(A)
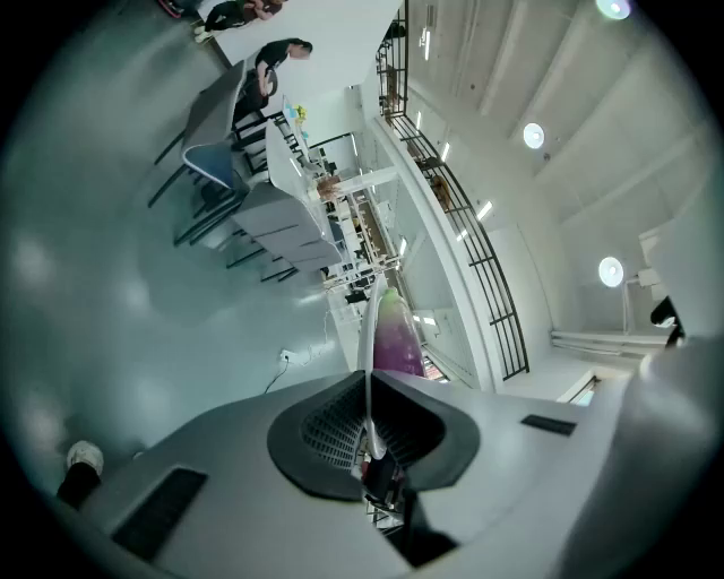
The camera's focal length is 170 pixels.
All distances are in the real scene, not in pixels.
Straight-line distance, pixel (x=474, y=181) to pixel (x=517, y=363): 5.65 m.
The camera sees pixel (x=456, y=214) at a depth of 3.52 m.
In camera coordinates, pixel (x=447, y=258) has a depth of 3.10 m.
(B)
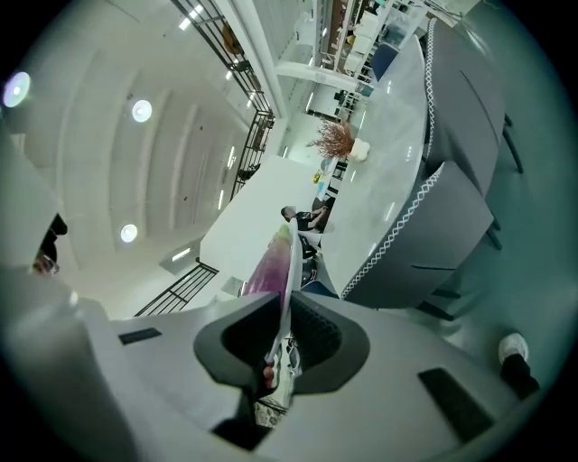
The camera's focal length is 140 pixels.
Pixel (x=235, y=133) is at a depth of 6.25 m.
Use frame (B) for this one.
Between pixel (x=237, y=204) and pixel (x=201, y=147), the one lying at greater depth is pixel (x=201, y=147).
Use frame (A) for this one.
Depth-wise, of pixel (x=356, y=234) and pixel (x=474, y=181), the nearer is pixel (x=356, y=234).
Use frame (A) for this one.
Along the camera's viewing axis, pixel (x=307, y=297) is 2.52 m out.
